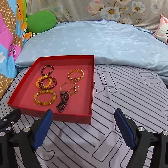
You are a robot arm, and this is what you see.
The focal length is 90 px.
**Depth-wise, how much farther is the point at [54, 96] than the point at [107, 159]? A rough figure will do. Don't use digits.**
twelve centimetres

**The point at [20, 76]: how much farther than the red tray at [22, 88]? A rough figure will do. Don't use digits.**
eight centimetres

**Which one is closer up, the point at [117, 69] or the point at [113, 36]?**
the point at [117, 69]

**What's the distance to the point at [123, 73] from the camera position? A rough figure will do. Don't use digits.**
thirty-three centimetres

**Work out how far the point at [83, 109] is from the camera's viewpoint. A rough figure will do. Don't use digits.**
twenty-four centimetres

